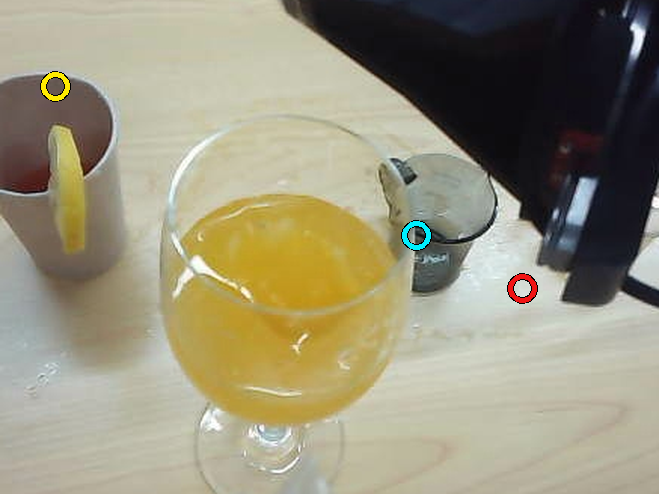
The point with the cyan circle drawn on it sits 34.9cm from the camera.
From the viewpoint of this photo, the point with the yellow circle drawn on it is 33.6cm away.
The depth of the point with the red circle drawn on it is 40.6cm.
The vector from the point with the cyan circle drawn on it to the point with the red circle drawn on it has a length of 9.5cm.
